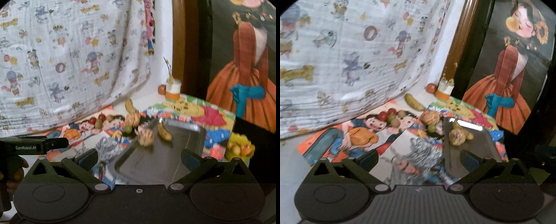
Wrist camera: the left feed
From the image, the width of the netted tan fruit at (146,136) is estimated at 4 cm.
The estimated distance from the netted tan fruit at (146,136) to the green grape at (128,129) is 9 cm.
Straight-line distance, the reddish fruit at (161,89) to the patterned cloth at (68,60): 52 cm.
